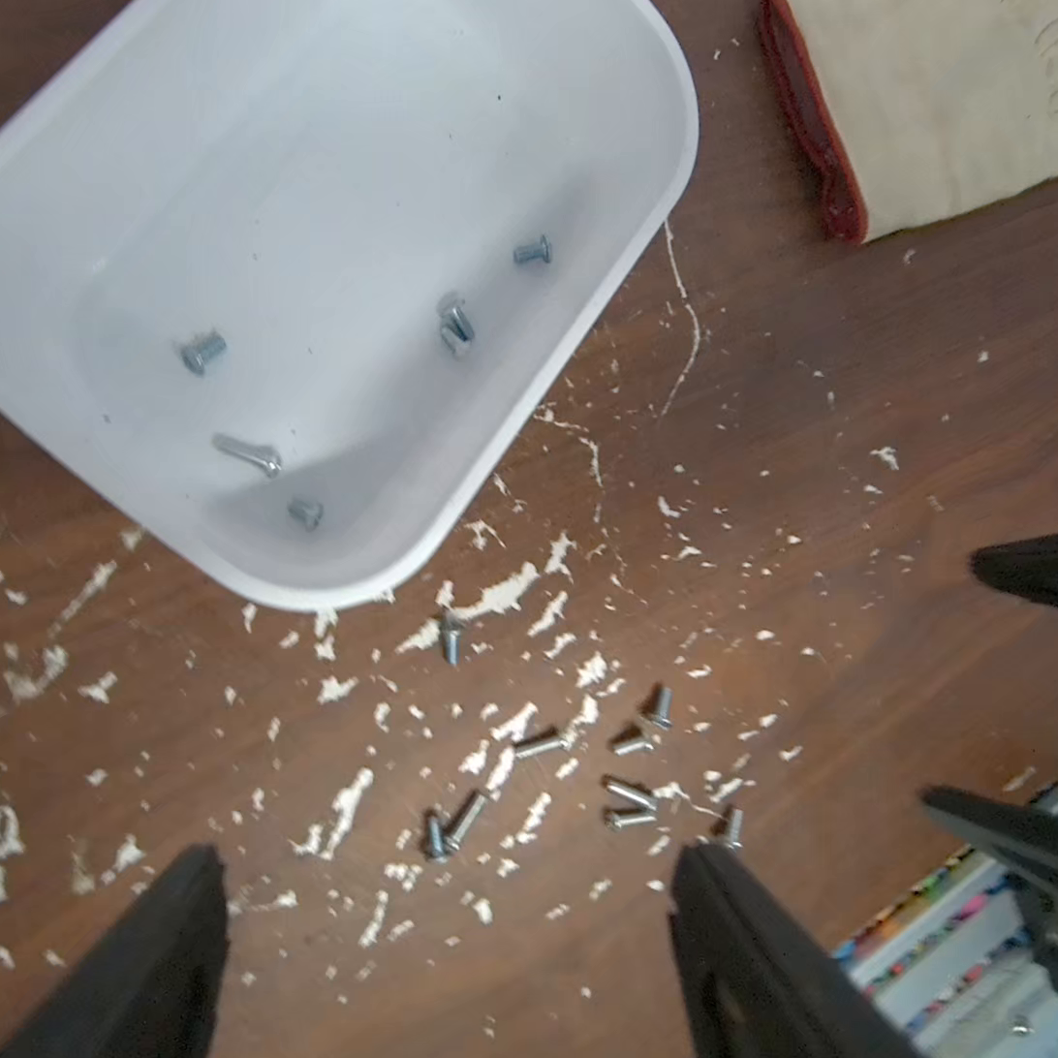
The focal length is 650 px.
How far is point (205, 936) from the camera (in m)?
0.09
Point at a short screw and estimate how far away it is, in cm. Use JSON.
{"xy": [256, 453], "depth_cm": 25.1}
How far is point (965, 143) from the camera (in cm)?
34.4
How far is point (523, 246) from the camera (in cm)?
28.6
